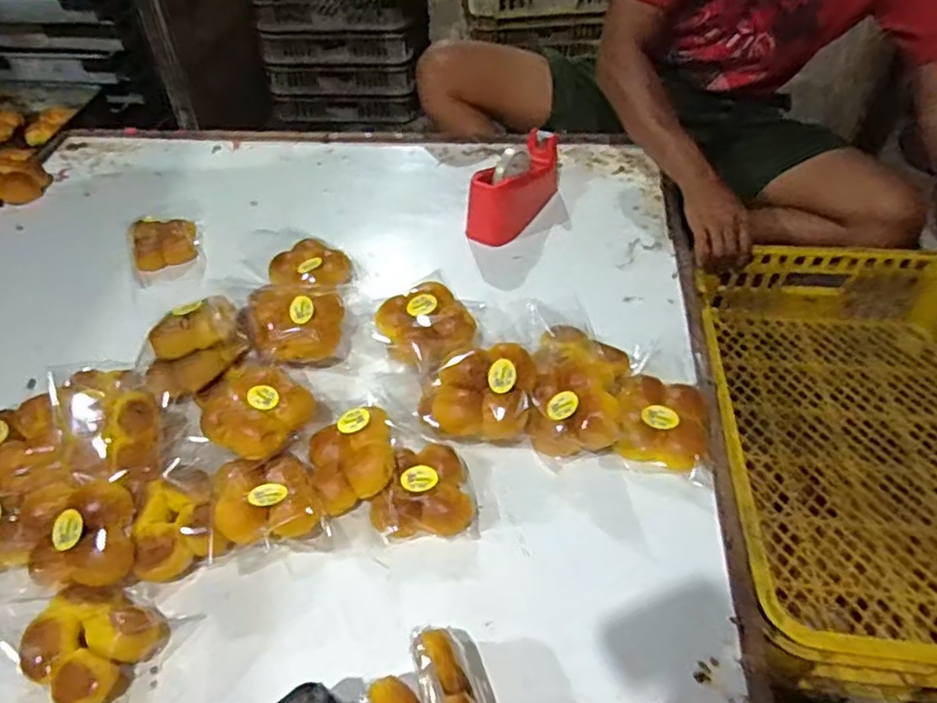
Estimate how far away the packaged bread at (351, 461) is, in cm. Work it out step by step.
Endpoints: (352, 408), (351, 511)
True size ≈ 11.6 cm
Size in pixels = √((352 − 351)² + (511 − 408)²) = 103 px
Focal length ≈ 650 px
Depth = focal length × true size ÷ size in pixels = 650 × 11.6 ÷ 103 = 73.2 cm
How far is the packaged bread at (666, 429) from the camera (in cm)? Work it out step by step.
Endpoints: (660, 379), (660, 466)
True size ≈ 10.1 cm
Size in pixels = 466 − 379 = 87 px
Depth = focal length × true size ÷ size in pixels = 650 × 10.1 ÷ 87 = 75.5 cm
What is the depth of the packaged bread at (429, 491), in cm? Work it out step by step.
Endpoints: (369, 506), (477, 506)
True size ≈ 11.8 cm
Size in pixels = 477 − 369 = 108 px
Depth = focal length × true size ÷ size in pixels = 650 × 11.8 ÷ 108 = 71.0 cm
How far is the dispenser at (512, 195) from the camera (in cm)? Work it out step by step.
Endpoints: (558, 142), (466, 235)
True size ≈ 20.8 cm
Size in pixels = √((558 − 466)² + (235 − 142)²) = 131 px
Depth = focal length × true size ÷ size in pixels = 650 × 20.8 ÷ 131 = 103.2 cm
